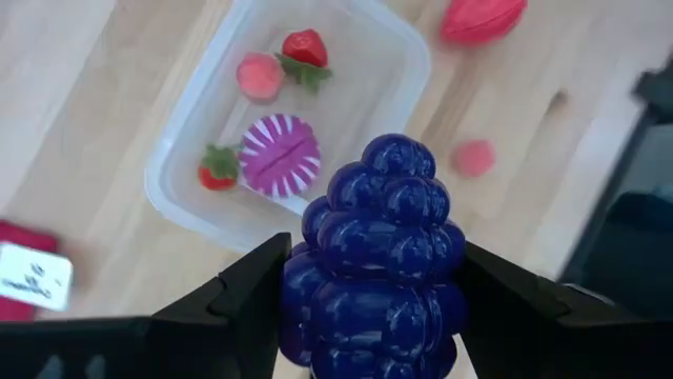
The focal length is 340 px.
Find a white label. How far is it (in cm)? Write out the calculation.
Pixel: (36, 272)
Edge pixels: (27, 302), (39, 251)
Apparent size = √((39 - 27)² + (302 - 251)²) = 52 px
Real size ≈ 3.4 cm
Depth = focal length × real size / apparent size = 340 × 3.4 / 52 = 22.2 cm
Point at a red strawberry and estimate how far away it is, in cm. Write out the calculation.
Pixel: (305, 48)
Edge pixels: (286, 40), (326, 51)
Apparent size = √((326 - 286)² + (51 - 40)²) = 41 px
Real size ≈ 2.7 cm
Depth = focal length × real size / apparent size = 340 × 2.7 / 41 = 22.4 cm
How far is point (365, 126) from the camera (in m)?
0.27
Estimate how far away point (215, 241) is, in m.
0.25
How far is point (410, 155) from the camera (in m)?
0.09
